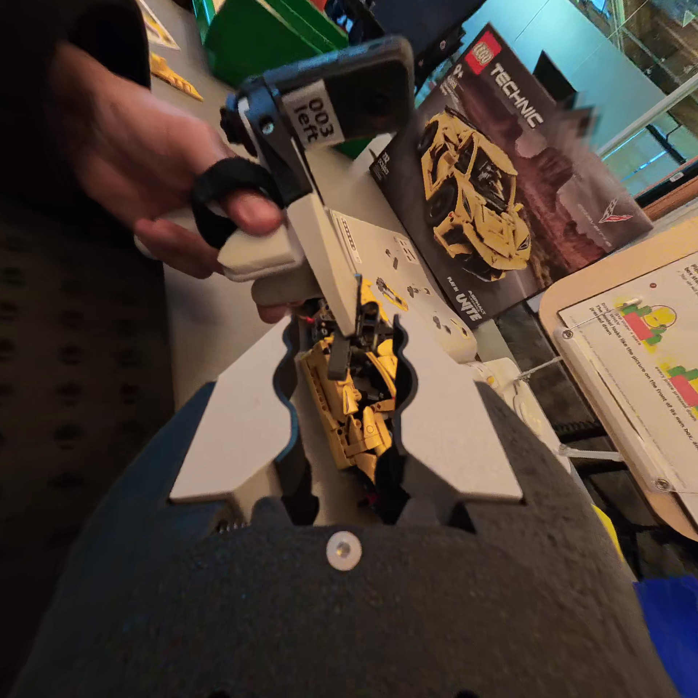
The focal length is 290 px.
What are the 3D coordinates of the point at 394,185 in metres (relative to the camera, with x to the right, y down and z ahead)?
(0.088, -0.314, 0.562)

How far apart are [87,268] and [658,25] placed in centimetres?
527.7

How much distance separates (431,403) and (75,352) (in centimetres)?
18.1

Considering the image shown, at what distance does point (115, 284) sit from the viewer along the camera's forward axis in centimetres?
18.3

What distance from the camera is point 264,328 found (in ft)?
0.865

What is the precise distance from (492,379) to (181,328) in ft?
1.338

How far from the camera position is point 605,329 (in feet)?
1.246

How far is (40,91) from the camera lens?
146 mm

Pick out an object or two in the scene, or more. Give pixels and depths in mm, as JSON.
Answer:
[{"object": "instruction booklet", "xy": [396, 272], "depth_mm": 462}, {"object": "printed sheet", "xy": [623, 358], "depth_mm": 366}]

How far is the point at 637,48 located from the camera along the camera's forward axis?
9.842 feet

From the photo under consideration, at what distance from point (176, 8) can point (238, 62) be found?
0.152m

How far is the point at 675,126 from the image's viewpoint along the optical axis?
3.174m

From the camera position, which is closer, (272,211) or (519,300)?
(272,211)

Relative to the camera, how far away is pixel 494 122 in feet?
1.469

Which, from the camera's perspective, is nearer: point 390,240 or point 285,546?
point 285,546

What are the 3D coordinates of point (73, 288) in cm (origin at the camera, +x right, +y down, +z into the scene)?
(-15.5, -3.4, 16.6)

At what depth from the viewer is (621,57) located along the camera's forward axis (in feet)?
9.821

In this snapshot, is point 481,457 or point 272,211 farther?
point 272,211
